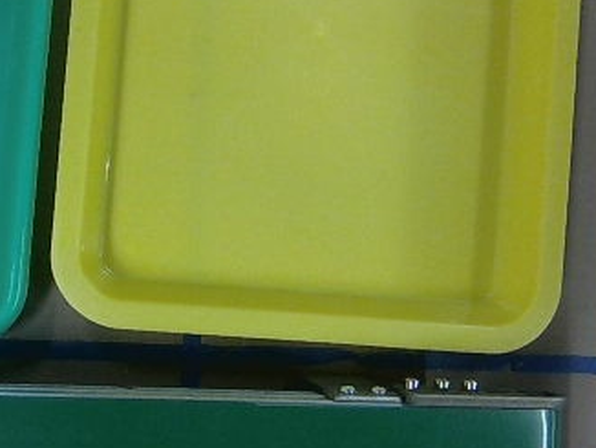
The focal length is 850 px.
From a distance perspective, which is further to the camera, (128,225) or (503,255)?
(503,255)

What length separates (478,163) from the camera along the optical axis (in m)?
0.48

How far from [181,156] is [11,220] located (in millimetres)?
95

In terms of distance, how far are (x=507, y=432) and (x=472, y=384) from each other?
2.6cm

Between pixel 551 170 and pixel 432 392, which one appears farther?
pixel 551 170

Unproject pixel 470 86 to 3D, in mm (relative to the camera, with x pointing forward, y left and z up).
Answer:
(480, -94, 76)

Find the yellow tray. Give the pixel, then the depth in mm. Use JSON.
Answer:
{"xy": [320, 48], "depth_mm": 463}

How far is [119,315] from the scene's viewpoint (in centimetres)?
41.2

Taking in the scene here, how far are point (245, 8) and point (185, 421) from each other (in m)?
0.22

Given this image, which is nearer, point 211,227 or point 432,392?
point 432,392

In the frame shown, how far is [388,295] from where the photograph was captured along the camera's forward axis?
47.0 centimetres

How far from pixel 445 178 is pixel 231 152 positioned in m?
0.12

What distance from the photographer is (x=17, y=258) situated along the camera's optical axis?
40.7 cm

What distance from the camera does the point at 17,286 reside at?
407 millimetres

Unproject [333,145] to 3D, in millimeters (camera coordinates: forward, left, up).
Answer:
(464, -19, 43)

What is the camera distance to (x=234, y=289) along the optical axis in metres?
0.45

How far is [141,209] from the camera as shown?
1.449ft

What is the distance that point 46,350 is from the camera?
1.418 ft
